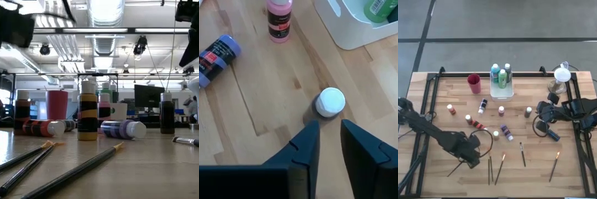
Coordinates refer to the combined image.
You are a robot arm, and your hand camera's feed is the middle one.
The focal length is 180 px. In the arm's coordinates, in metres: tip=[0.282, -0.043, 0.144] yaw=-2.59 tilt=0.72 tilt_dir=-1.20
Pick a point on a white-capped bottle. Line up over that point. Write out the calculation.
White-capped bottle: pixel (330, 102)
Spot straight below the gripper: (307, 148)
Error right in the picture ≈ 0.013 m
Error up in the picture ≈ 0.036 m
Picture right, in the arm's axes = (cos(yaw), sin(yaw)) = (cos(-2.59), sin(-2.59)) = (-0.852, -0.524)
Picture up, in the arm's axes = (-sin(yaw), cos(yaw)) = (0.524, -0.852)
Move = error right × picture right + error up × picture up = 0.013 × (-0.852, -0.524) + 0.036 × (0.524, -0.852) = (0.008, -0.037) m
New position = tip + move = (0.282, -0.043) + (0.008, -0.037) = (0.290, -0.080) m
Distance to move = √(0.008² + (-0.037)²) = 0.038 m
Already lined up (within 0.02 m)? 0.038 ≥ 0.02, so no
